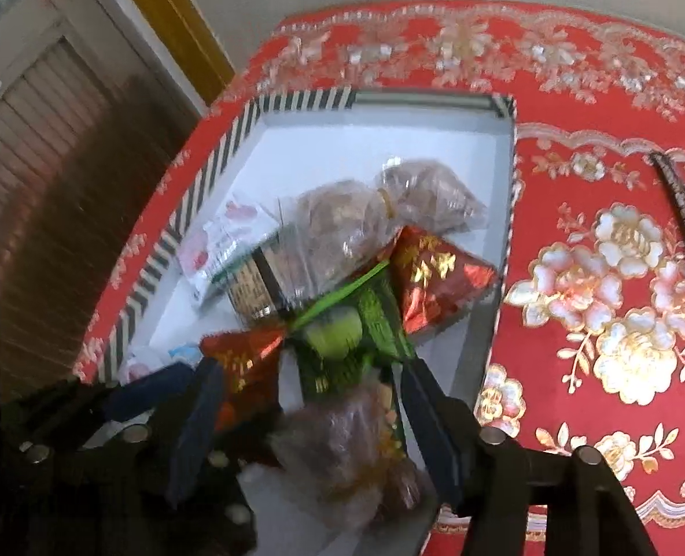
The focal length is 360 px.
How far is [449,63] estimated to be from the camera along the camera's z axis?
29.9 centimetres

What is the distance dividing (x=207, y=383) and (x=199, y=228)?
0.198 meters

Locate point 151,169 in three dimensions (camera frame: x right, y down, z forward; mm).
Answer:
(-325, -190, 531)

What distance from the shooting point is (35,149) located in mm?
324

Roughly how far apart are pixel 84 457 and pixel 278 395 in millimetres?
136

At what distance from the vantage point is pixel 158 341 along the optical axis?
9.19 inches

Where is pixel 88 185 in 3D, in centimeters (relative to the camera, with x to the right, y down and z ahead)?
(-37.6, -14.1, 42.2)

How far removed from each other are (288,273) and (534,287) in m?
0.141

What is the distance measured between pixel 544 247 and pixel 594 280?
3.9cm

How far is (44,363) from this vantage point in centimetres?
36.8

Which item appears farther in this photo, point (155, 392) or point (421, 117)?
point (421, 117)

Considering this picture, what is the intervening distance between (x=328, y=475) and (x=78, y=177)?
0.519m

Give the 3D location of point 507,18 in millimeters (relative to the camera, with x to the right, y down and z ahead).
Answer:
(218, -327, 327)

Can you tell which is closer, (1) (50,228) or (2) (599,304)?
(2) (599,304)

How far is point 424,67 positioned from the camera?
30.5 cm

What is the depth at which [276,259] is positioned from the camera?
0.204 metres

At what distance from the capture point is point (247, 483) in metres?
0.172

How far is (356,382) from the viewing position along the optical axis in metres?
0.154

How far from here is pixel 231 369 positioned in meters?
0.170

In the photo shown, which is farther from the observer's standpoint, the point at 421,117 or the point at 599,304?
the point at 421,117

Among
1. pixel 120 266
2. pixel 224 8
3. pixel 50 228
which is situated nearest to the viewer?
pixel 120 266

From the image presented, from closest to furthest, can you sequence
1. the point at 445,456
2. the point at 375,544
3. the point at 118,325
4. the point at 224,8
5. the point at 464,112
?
the point at 445,456
the point at 375,544
the point at 118,325
the point at 464,112
the point at 224,8

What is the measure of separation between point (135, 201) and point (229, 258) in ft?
1.355
